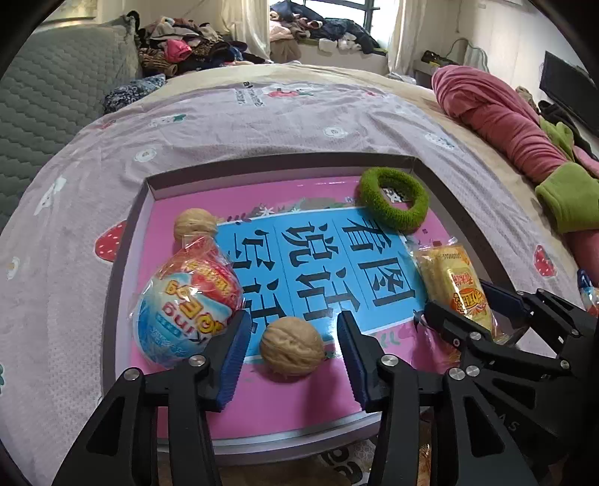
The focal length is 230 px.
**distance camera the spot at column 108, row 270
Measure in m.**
0.154 m

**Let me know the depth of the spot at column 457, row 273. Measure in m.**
0.138 m

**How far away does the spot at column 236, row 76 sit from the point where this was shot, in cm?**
70.5 cm

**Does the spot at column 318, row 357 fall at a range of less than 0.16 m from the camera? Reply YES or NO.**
YES

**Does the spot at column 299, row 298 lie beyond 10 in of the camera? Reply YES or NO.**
NO

